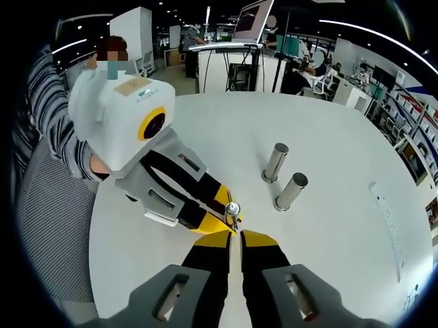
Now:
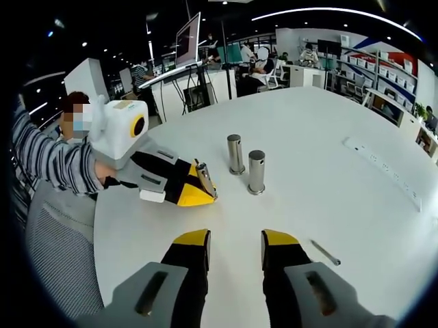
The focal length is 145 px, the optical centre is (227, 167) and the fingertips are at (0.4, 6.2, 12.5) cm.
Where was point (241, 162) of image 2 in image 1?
[277, 172]
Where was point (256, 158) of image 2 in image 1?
[299, 184]
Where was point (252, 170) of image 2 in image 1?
[287, 189]
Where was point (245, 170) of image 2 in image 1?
[277, 181]
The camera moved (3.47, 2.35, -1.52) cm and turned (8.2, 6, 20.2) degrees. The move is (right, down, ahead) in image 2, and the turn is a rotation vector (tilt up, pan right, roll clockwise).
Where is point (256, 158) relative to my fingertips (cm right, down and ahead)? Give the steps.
Match in image 1: (299, 184)
Lens distortion: too large to triangulate
Depth by eye ≈ 16.5 cm
Right of the camera = (x - centre x) · depth / focal length = (256 - 227) · 16.5 / 145 = 3.3 cm
Down from the camera = (y - centre y) · depth / focal length = (158 - 167) · 16.5 / 145 = -1.0 cm
Offset = (right, down, depth) - fingertips = (3.3, -1.0, 16.5) - (0.4, 6.2, 12.5) = (2.9, -7.2, 4.0) cm
Would the fingertips close on that exact spot? no
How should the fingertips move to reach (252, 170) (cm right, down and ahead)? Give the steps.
Match in image 1: (287, 189)
Lens distortion: too large to triangulate
Depth by eye ≈ 18.0 cm
Right of the camera = (x - centre x) · depth / focal length = (252 - 227) · 18.0 / 145 = 3.1 cm
Down from the camera = (y - centre y) · depth / focal length = (170 - 167) · 18.0 / 145 = 0.4 cm
Offset = (right, down, depth) - fingertips = (3.1, 0.4, 18.0) - (0.4, 6.2, 12.5) = (2.7, -5.8, 5.5) cm
Would the fingertips close on that exact spot? no
